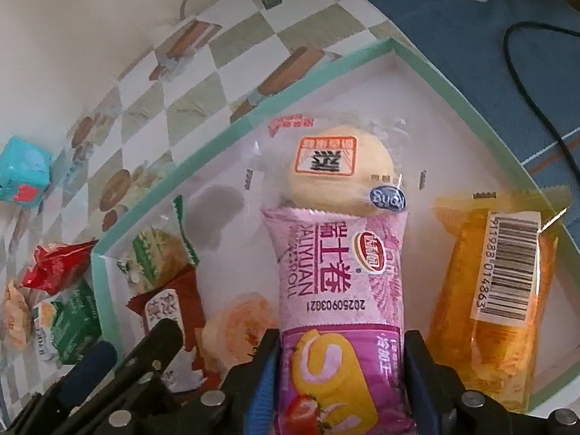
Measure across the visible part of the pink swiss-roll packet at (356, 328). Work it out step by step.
Actual span ≈ 3.9 cm
Edges: (281, 331), (402, 327)
Apparent span = √((402 − 281)² + (331 − 327)²) = 121 px
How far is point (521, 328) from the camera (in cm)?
11.3
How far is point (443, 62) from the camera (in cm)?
20.2
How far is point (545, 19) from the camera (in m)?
0.189
